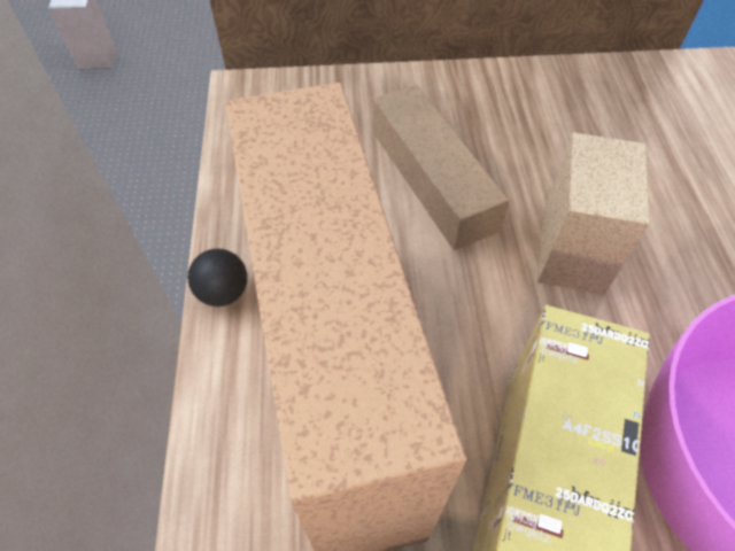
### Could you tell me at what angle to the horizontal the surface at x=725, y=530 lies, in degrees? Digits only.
87

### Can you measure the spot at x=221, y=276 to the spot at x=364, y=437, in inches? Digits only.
8.3

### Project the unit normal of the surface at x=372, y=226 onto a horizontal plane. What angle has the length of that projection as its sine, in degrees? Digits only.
0

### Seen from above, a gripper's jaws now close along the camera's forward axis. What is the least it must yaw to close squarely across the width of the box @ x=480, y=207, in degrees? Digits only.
65

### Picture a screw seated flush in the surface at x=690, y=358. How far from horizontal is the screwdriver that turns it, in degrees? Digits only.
14

